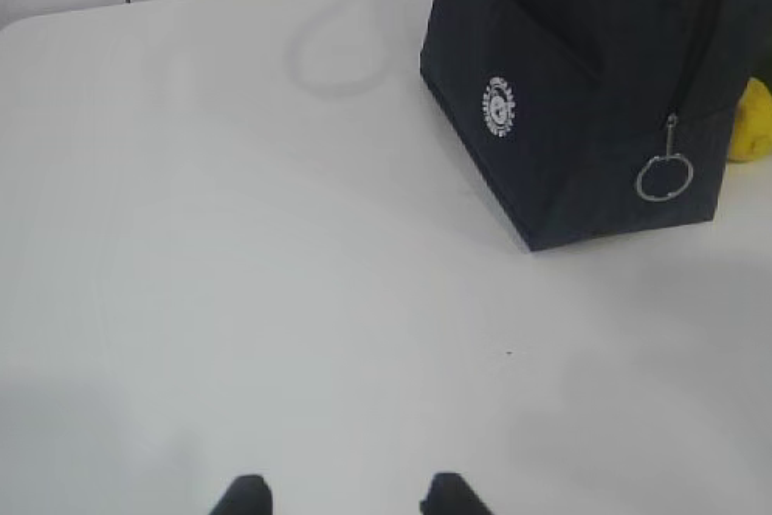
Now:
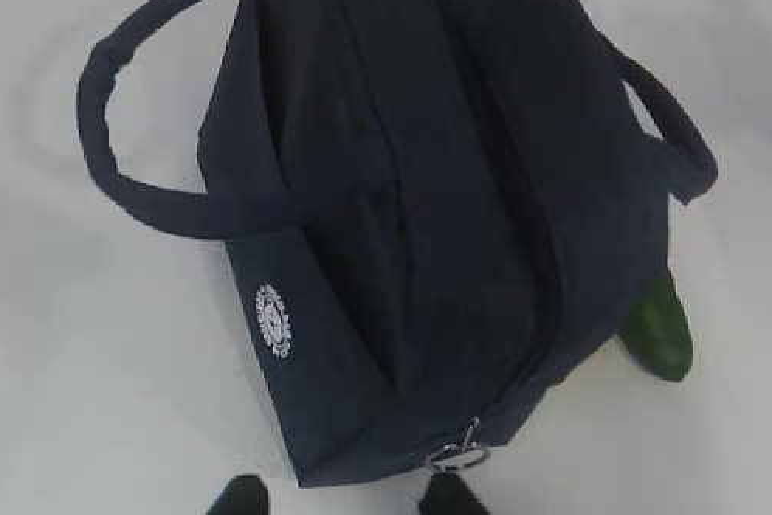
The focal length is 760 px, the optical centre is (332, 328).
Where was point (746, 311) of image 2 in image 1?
out of view
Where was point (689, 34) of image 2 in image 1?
out of view
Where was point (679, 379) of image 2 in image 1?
out of view
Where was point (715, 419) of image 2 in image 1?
out of view
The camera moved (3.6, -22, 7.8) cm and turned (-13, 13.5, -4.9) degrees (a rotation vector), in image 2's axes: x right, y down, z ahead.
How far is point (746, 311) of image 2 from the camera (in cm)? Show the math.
Same point in image 1: out of view, so can't triangulate
Depth ≈ 47.1 cm
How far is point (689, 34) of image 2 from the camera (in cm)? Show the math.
Same point in image 1: out of view, so can't triangulate
Depth ≈ 56.9 cm
